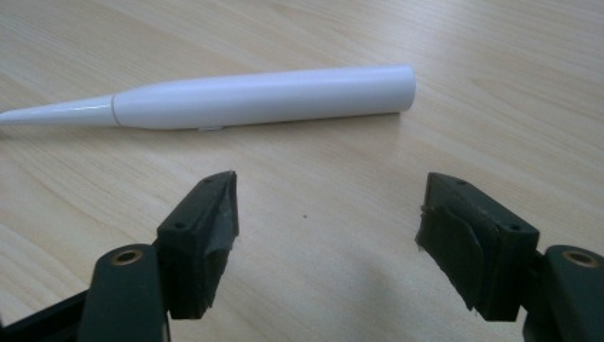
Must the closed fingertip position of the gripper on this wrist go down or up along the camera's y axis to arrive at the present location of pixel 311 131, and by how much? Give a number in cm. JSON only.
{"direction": "up", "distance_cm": 2.7}

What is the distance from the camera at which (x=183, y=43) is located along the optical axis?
20.3cm

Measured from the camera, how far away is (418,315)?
0.12 m

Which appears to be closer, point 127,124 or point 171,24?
point 127,124

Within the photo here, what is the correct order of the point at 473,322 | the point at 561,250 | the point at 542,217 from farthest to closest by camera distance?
the point at 542,217 > the point at 473,322 > the point at 561,250

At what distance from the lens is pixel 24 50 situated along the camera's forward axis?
19.6 centimetres

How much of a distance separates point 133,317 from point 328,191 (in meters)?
0.11

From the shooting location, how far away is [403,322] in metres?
0.12

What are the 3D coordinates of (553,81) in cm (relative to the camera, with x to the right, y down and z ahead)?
(15.7, -5.5, 19.1)

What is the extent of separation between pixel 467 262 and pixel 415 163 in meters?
0.09

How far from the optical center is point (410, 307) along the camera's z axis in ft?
0.40

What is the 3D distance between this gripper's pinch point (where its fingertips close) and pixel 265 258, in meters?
0.04

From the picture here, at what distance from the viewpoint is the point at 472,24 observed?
0.22m

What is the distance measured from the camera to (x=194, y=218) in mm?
69

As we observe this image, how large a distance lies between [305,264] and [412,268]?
0.04m

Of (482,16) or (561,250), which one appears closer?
(561,250)

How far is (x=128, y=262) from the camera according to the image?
62 millimetres

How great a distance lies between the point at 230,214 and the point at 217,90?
83 millimetres

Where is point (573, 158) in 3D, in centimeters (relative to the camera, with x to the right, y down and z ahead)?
(14.3, -0.6, 16.1)

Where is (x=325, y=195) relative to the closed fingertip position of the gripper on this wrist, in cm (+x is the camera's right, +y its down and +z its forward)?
(0.3, 0.5, 3.5)

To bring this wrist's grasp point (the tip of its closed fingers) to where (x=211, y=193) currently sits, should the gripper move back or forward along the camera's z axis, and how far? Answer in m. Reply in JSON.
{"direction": "back", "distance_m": 0.031}

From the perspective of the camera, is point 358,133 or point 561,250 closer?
point 561,250

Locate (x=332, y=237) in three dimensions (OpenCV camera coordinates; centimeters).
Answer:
(1.4, 2.9, 13.7)

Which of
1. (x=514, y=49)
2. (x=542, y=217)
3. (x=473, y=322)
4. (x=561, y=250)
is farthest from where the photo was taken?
(x=514, y=49)

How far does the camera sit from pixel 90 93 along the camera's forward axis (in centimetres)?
17.8

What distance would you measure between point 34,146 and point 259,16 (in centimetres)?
15.8

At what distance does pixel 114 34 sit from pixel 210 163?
129 millimetres
